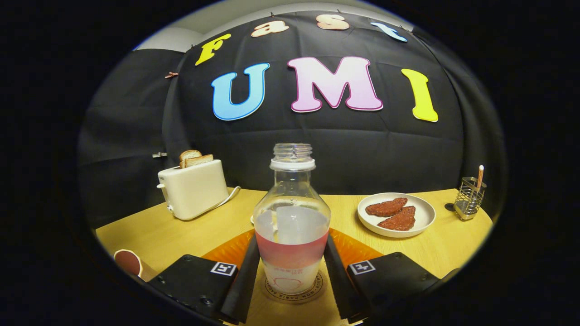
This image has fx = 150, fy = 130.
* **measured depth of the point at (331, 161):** 51.8 centimetres
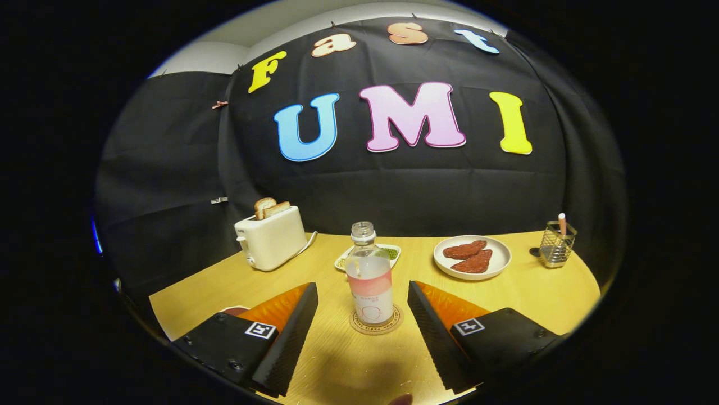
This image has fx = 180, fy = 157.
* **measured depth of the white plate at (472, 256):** 39.0 centimetres
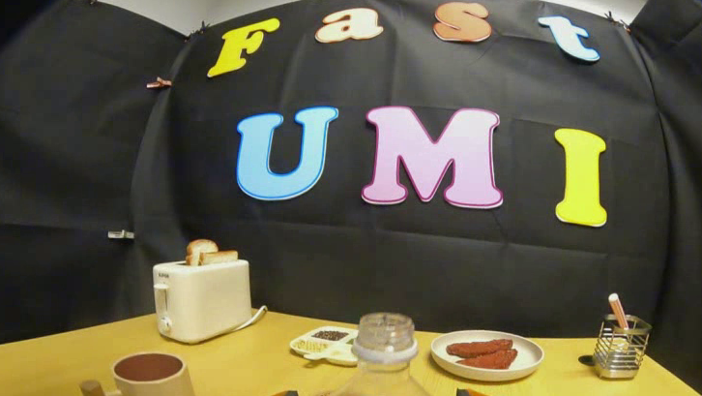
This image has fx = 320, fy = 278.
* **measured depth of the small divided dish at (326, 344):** 50.0 centimetres
